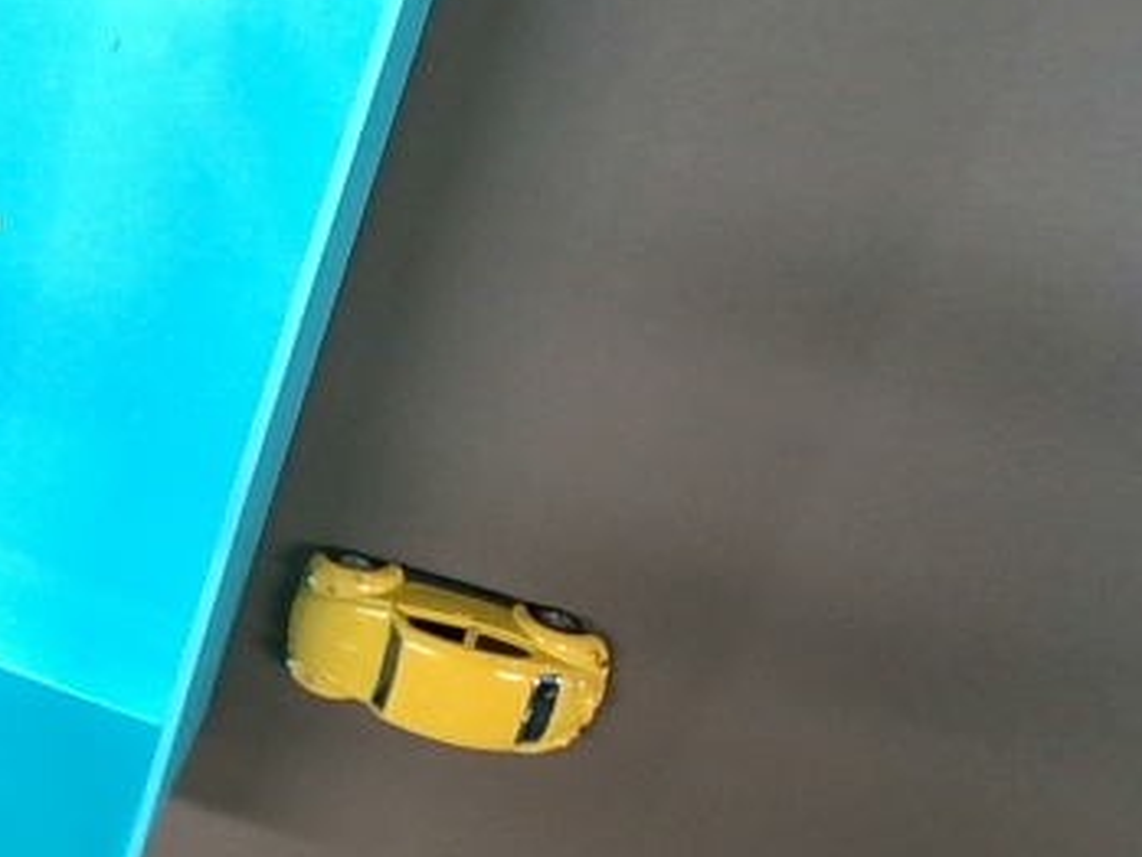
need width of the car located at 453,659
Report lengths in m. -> 0.051 m
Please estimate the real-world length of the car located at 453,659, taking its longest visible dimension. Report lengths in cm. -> 10.6 cm
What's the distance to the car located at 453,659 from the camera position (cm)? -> 39.8 cm
